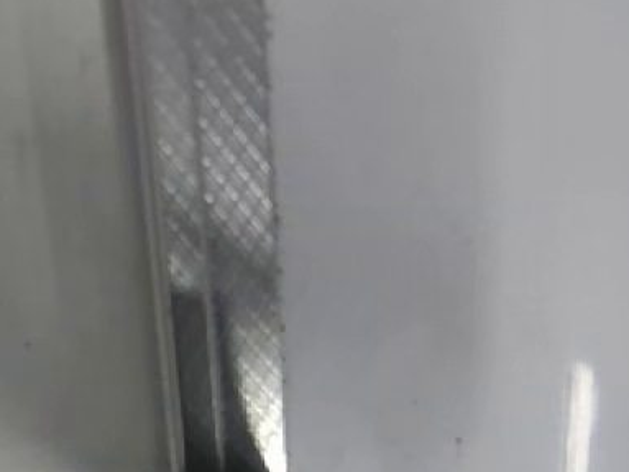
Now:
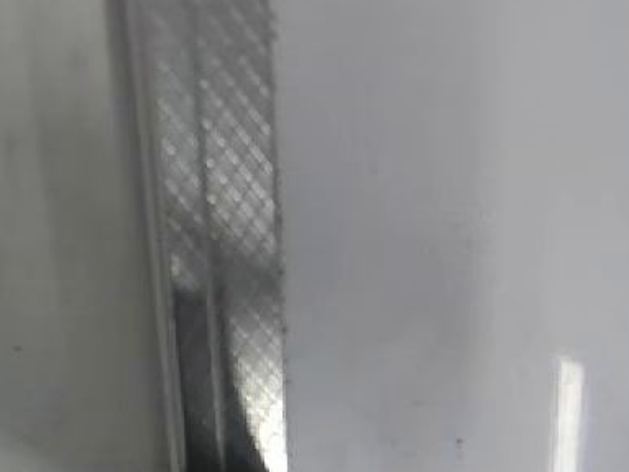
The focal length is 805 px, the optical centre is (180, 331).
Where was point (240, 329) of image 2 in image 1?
[238, 328]
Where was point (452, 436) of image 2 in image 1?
[452, 436]
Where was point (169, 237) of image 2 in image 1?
[167, 236]
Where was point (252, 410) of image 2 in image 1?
[251, 409]
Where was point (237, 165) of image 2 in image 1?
[234, 164]
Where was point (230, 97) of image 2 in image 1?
[226, 97]
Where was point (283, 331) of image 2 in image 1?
[280, 329]
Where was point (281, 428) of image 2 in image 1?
[280, 427]
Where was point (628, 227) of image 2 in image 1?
[627, 227]
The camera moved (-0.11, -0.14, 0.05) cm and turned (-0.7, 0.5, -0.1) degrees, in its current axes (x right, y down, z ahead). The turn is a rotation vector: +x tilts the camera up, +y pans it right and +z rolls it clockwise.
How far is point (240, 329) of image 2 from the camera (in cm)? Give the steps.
Same point in image 1: (238, 328)
Lens distortion: small
Without the rotation = (238, 328) rotated by (0.7, -0.5, 0.1) degrees = (231, 318)
Parallax in y = 318 - 329 = -11 px
Pixels from centre = 318 - 331 = -13 px
Depth = (focal length * move down - pixels from centre * move ahead) / parallax = (805 * (-0.14) - (-13) * 0.05) / (-11) = (-112.7 - (-0.65)) / (-11) = -112.05 / (-11) = 10.2 cm
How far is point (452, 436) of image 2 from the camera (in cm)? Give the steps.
Same point in image 1: (452, 436)
Lens distortion: small
Without the rotation = (452, 436) rotated by (0.7, -0.5, 0.1) degrees = (444, 426)
Parallax in y = 426 - 436 = -10 px
Pixels from centre = 426 - 331 = 95 px
Depth = (focal length * move down - pixels from centre * move ahead) / parallax = (805 * (-0.14) - 95 * 0.05) / (-10) = (-112.7 - 4.75) / (-10) = -117.45 / (-10) = 11.7 cm
